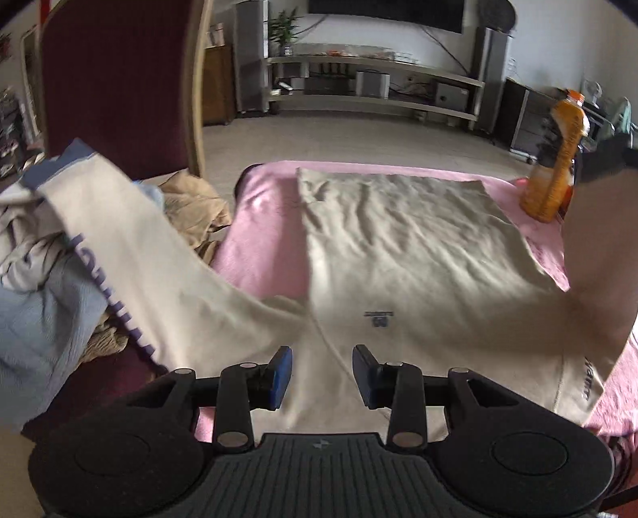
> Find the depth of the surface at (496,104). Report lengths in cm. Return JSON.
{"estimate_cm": 194.9}
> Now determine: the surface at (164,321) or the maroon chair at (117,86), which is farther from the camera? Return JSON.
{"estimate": "maroon chair at (117,86)"}
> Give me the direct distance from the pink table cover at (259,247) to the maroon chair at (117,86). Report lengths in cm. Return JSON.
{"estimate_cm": 36.7}
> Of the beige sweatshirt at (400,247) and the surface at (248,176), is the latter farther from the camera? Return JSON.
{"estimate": true}
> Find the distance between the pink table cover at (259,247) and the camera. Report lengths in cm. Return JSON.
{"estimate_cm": 42.0}
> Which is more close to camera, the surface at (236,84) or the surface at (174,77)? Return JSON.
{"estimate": "surface at (174,77)"}
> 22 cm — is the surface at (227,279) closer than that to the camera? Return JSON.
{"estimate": false}
